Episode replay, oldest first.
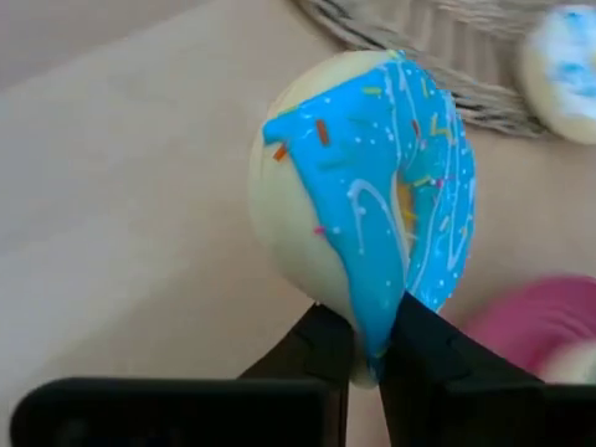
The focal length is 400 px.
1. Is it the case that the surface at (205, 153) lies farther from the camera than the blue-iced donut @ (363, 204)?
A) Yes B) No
A) Yes
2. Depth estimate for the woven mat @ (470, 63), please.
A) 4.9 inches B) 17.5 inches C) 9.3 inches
C) 9.3 inches
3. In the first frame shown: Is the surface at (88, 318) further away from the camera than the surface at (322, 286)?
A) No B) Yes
B) Yes
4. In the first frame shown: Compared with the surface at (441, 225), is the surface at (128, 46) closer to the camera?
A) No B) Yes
A) No
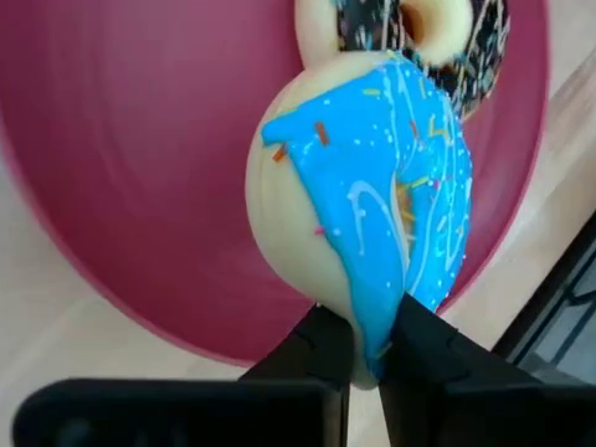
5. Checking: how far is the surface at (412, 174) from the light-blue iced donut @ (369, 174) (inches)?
0.6 inches
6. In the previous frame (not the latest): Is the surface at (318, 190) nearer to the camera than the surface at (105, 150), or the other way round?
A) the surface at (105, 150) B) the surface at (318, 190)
B) the surface at (318, 190)
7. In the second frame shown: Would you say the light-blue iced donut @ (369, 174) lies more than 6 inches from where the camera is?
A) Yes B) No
B) No
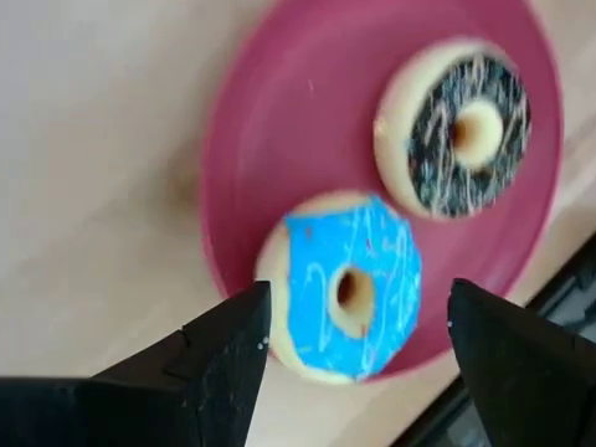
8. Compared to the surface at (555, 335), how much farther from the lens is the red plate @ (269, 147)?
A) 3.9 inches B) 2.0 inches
A) 3.9 inches
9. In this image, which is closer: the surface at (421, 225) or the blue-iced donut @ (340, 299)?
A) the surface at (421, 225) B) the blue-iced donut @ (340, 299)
B) the blue-iced donut @ (340, 299)
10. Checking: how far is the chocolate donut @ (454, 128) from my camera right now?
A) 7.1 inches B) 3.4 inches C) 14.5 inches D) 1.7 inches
A) 7.1 inches
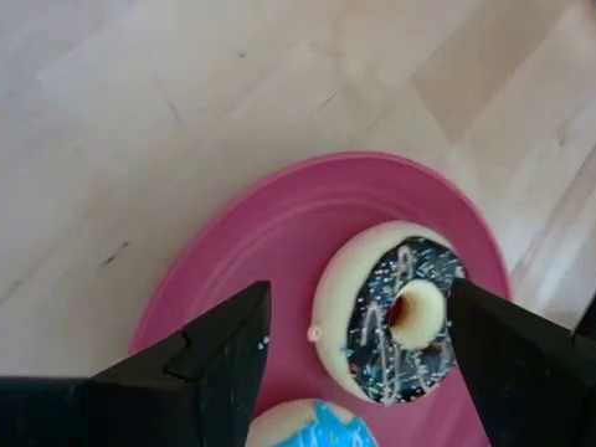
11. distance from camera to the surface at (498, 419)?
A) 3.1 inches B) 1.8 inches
A) 3.1 inches
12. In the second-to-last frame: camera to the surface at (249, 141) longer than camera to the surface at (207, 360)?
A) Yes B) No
A) Yes
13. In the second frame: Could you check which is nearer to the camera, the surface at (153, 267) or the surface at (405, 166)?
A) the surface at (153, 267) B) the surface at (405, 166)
B) the surface at (405, 166)
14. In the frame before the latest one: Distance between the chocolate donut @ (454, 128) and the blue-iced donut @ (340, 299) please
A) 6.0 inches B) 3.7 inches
B) 3.7 inches
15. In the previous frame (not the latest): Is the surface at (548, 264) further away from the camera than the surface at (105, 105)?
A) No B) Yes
B) Yes
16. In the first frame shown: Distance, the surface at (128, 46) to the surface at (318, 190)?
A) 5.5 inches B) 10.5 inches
A) 5.5 inches
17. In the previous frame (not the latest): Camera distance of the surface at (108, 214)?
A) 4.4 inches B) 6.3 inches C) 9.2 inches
B) 6.3 inches
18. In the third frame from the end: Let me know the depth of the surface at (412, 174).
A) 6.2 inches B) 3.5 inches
B) 3.5 inches
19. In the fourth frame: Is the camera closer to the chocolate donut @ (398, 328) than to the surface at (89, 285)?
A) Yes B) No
B) No
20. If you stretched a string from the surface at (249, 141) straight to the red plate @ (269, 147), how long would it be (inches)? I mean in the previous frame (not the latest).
0.4 inches
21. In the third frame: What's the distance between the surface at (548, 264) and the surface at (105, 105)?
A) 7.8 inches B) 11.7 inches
B) 11.7 inches
